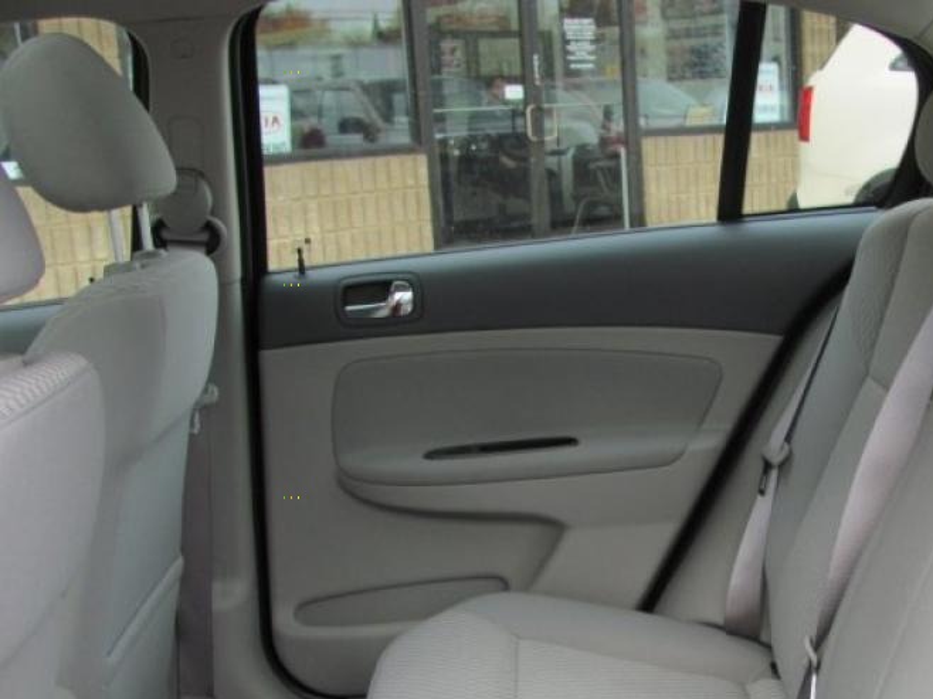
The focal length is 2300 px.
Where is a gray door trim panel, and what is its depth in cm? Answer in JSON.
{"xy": [590, 284], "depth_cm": 263.0}
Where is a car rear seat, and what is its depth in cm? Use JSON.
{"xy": [698, 661], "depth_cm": 230.7}
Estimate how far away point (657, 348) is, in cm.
264.0
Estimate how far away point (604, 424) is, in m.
2.65
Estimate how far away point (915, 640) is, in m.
1.86
